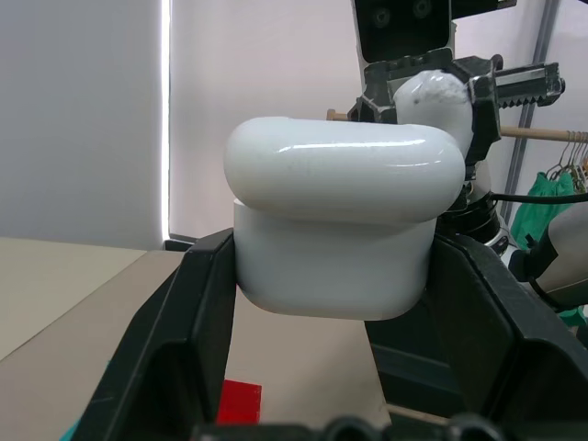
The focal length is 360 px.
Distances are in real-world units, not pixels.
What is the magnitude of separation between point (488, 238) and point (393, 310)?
24.2cm

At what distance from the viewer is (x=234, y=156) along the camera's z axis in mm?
75

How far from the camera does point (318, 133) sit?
0.242 feet

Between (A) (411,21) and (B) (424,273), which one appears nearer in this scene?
(B) (424,273)

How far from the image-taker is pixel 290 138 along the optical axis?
0.073m

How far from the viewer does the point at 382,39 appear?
0.155 m

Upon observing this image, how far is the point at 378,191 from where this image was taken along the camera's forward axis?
0.237 ft

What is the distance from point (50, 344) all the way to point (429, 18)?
48.2 cm

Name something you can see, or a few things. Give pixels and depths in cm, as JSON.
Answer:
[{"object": "white case", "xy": [341, 215], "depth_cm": 7.7}]

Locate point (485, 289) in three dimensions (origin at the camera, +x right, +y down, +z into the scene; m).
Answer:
(0.036, 0.013, 0.067)

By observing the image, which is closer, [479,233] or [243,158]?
[243,158]

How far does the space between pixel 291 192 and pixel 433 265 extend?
43 millimetres

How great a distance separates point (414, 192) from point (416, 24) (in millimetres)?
115

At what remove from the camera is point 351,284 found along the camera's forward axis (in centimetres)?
8.8

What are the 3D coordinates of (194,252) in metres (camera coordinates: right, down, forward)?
(-0.022, 0.007, 0.082)

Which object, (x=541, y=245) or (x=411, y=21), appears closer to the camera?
(x=411, y=21)

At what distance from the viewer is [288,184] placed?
7.3 cm

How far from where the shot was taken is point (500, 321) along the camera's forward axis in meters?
0.061
